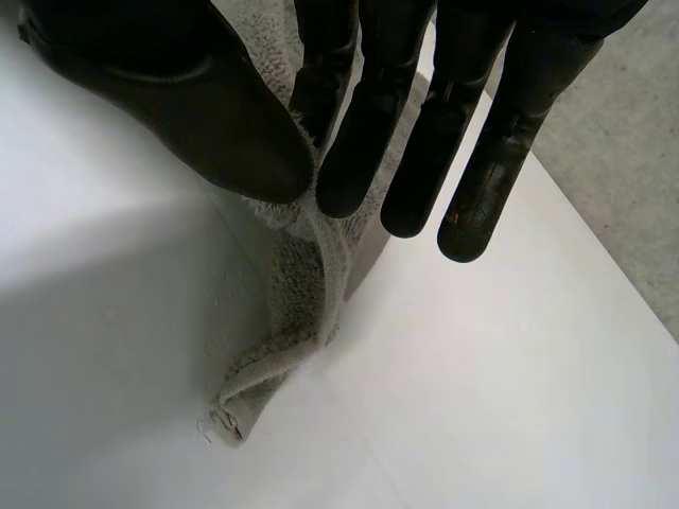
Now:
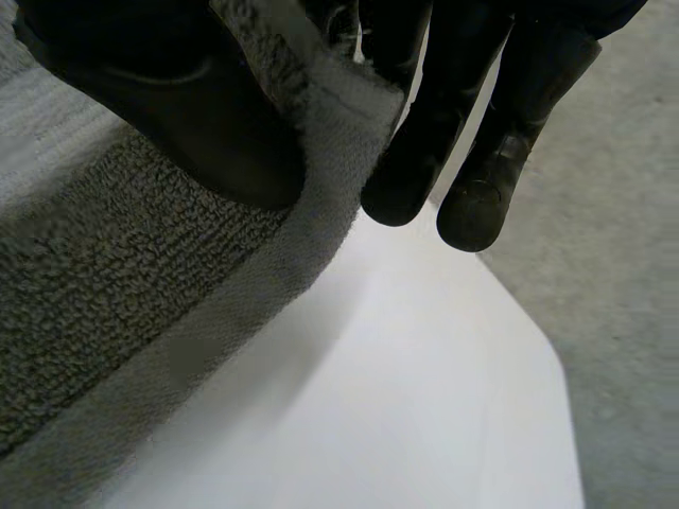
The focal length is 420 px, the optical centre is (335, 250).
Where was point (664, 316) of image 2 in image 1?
out of view
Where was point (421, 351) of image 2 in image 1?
[598, 357]
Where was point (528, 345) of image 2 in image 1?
out of view
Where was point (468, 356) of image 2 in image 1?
[631, 370]
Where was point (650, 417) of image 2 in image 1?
out of view
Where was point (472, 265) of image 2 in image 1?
[627, 291]
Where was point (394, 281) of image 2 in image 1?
[573, 297]
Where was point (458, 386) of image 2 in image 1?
[627, 392]
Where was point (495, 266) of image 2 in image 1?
[649, 295]
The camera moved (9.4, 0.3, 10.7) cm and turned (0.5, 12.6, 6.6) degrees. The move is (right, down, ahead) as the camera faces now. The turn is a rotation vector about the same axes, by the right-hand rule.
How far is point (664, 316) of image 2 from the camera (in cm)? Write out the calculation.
Same point in image 1: out of view, so can't triangulate
Depth by eye ≈ 49.1 cm
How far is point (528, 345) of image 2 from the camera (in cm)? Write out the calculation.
Same point in image 1: out of view, so can't triangulate
Depth by eye ≈ 47.5 cm
